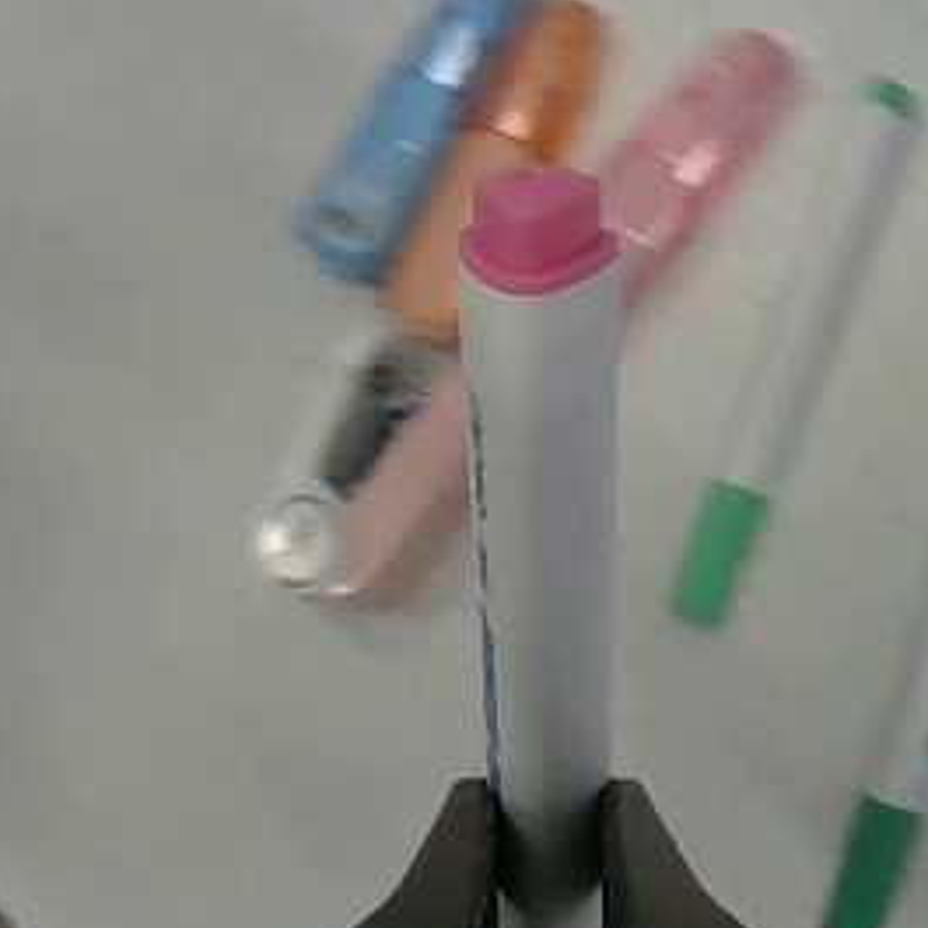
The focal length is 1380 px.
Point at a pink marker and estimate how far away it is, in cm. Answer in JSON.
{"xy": [537, 281], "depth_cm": 10.3}
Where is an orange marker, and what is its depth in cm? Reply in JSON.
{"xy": [537, 96], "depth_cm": 31.4}
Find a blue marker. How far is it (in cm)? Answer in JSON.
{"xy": [369, 201], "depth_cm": 32.3}
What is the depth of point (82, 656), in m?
0.355
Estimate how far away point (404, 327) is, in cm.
31.8
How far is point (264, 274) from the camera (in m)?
0.346
